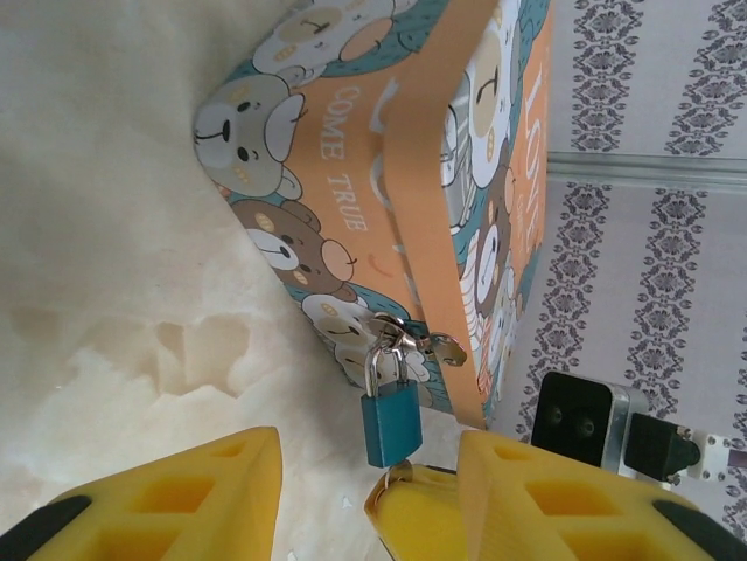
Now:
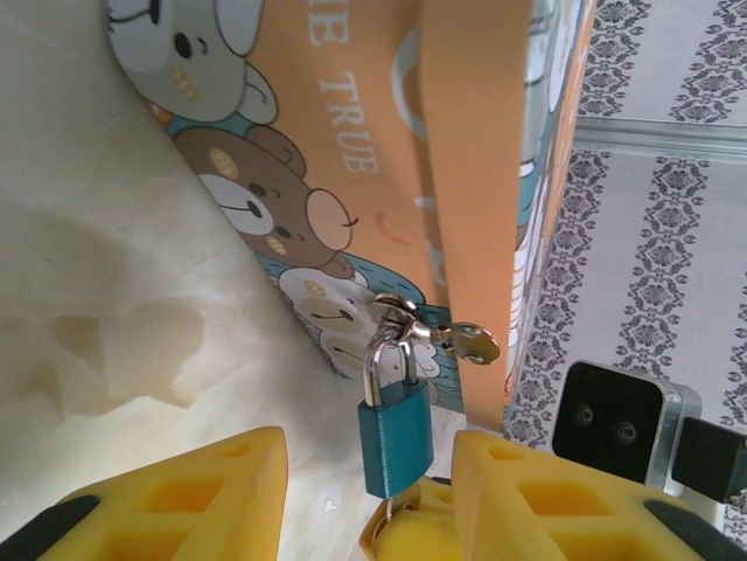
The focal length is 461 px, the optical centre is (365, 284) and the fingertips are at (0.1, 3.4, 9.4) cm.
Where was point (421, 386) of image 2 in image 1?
[411, 384]
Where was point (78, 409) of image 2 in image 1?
[168, 389]
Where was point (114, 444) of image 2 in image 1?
[187, 419]
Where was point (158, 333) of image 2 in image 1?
[219, 339]
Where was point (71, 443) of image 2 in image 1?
[162, 414]
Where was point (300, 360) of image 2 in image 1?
[319, 367]
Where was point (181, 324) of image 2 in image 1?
[234, 332]
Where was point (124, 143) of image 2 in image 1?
[201, 207]
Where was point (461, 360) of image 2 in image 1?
[441, 364]
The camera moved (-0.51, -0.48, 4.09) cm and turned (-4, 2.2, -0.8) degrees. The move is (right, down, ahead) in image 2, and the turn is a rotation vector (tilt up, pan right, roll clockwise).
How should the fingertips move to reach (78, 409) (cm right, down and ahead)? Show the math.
Same point in image 1: (168, 389)
Lens distortion: small
Corrected for the turn = (168, 389) rotated by (4, -2.2, 0.8) degrees = (148, 354)
Disparity in x = 148 - 78 = 70 px
Pixels from centre = 148 - 365 = -217 px
Depth = (focal length · move right - pixels from centre · move ahead) / disparity = (461 · (-0.51) - (-217) · 4.09) / 70 = (-235.11 - (-887.53)) / 70 = 652.42 / 70 = 9.3 cm
Right of the camera = (x - centre x) · depth / focal length = (78 - 365) · 9.3 / 461 = -5.8 cm
Down from the camera = (y - centre y) · depth / focal length = (409 - 284) · 9.3 / 461 = 2.5 cm
From the fingertips = (right, down, depth) - fingertips = (-5.8, 2.5, 9.3) - (0.1, 3.4, 9.4) = (-5.9, -0.9, -0.1) cm
Between the fingers? no
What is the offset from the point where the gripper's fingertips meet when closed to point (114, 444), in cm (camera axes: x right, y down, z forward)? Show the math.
Same point in image 1: (187, 419)
Lens distortion: small
Corrected for the turn = (187, 419) rotated by (4, -2.2, 0.8) degrees = (168, 384)
Disparity in y = 384 - 444 = -60 px
Pixels from centre = 384 - 284 = 100 px
Depth = (focal length · move down - pixels from centre · move ahead) / disparity = (461 · (-0.48) - 100 · 4.09) / (-60) = (-221.28 - 409) / (-60) = -630.28 / (-60) = 10.5 cm
Right of the camera = (x - centre x) · depth / focal length = (114 - 365) · 10.5 / 461 = -5.7 cm
Down from the camera = (y - centre y) · depth / focal length = (444 - 284) · 10.5 / 461 = 3.6 cm
From the fingertips = (right, down, depth) - fingertips = (-5.7, 3.6, 10.5) - (0.1, 3.4, 9.4) = (-5.8, 0.2, 1.1) cm
Between the fingers? no
